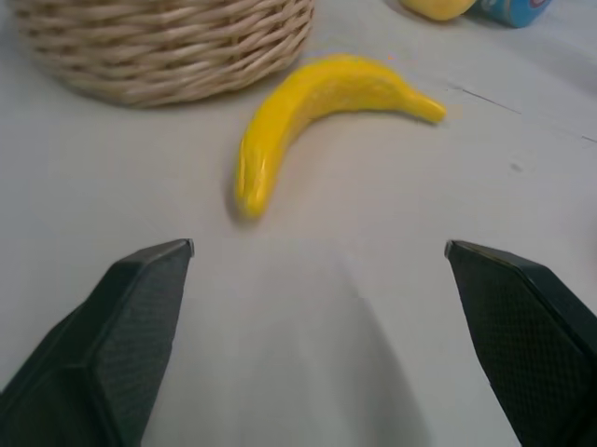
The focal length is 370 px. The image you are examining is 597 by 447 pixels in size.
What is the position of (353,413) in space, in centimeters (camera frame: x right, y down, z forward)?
(1.9, 6.1, 11.6)

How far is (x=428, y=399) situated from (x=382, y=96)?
0.528ft

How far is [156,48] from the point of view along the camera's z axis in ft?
0.570

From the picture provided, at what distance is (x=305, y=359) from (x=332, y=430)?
0.077ft

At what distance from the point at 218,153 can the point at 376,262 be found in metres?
0.100

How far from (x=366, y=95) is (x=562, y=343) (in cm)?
17.6

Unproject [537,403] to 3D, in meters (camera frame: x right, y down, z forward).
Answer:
(0.044, 0.032, 0.065)

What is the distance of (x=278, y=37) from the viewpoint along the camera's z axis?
208 millimetres

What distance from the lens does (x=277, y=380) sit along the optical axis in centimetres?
12.2

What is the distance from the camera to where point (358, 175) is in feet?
0.636

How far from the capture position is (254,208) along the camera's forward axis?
154 mm

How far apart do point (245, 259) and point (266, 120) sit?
0.212ft

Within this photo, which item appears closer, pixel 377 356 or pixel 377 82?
pixel 377 356

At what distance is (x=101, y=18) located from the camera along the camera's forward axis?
0.163 meters

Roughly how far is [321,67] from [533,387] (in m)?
0.172

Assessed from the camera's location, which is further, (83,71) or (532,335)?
(83,71)

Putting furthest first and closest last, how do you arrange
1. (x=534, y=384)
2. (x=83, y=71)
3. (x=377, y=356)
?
(x=83, y=71) > (x=377, y=356) > (x=534, y=384)

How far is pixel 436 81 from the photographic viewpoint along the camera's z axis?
10.48 inches

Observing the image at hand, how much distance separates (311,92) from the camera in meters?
0.186

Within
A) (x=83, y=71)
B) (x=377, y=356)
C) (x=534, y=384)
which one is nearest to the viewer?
(x=534, y=384)

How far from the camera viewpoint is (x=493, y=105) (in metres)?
0.253

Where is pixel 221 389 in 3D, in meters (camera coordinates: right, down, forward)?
(-0.023, 0.053, 0.117)

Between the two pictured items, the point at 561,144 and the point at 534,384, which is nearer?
the point at 534,384
